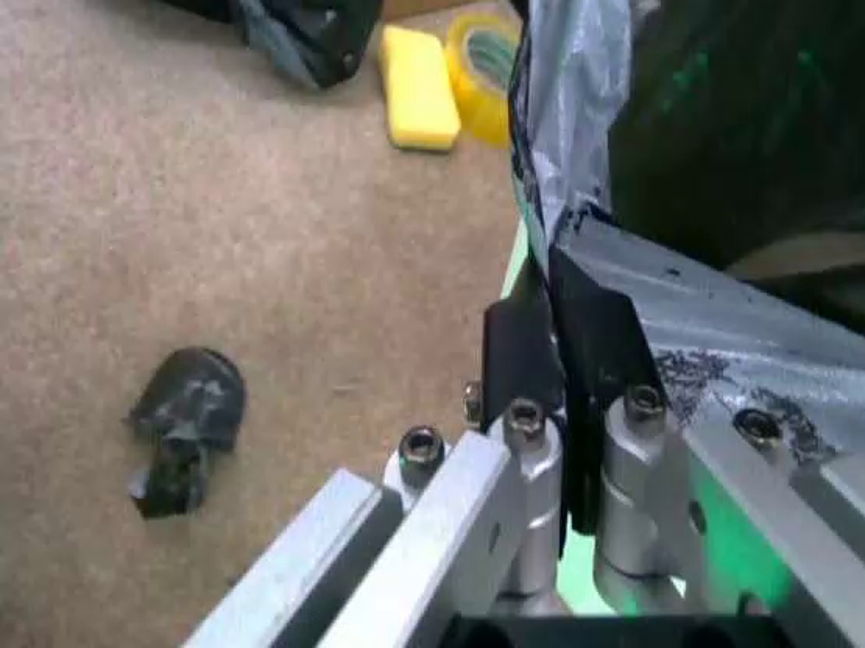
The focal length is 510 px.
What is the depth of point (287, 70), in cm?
46.4
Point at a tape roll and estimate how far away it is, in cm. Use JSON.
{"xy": [483, 41], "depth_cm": 59.2}
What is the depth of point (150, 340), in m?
0.343
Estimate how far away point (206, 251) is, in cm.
38.5
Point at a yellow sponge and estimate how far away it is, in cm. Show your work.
Position in the image: (424, 119)
Endpoints: (385, 92), (449, 83)
Span in pixels = √((449 - 385)² + (92 - 83)²) = 65 px
Actual span ≈ 6.7 cm
Distance from the camera = focal length · actual span / span in pixels = 510 · 6.7 / 65 = 52.6 cm
